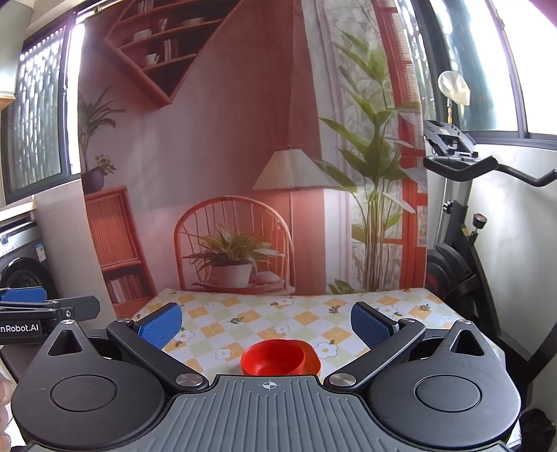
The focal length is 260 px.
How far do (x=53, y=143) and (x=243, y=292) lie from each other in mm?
1473

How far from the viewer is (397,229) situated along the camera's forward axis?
83.4 cm

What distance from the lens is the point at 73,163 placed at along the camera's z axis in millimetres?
1200

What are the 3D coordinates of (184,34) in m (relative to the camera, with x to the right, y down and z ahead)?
(-0.275, -0.703, 0.634)

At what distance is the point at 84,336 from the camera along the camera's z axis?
0.220 ft

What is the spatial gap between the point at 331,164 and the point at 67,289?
162.8 cm

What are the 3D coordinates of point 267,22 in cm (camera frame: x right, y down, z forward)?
(0.6, -72.7, 63.0)

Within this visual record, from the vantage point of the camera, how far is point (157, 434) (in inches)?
1.48

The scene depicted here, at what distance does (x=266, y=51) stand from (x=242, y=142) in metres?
0.321

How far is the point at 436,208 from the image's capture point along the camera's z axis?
3.496 feet

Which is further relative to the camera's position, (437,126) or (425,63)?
(425,63)

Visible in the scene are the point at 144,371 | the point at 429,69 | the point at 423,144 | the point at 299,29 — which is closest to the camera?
the point at 144,371

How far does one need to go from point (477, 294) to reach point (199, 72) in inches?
46.42

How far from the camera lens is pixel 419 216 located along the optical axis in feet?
2.663

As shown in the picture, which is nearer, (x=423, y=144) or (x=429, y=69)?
(x=423, y=144)

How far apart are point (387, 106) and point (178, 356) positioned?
0.972 meters

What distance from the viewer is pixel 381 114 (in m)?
0.727

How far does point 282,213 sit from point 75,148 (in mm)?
1327

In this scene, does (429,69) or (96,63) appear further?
(429,69)

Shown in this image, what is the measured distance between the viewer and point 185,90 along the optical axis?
70.5cm

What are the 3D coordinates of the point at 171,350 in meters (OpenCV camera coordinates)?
(-0.237, 0.270, 0.586)

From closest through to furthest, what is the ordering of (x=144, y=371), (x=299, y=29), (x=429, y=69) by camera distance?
(x=144, y=371) < (x=299, y=29) < (x=429, y=69)

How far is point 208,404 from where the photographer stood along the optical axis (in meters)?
0.048
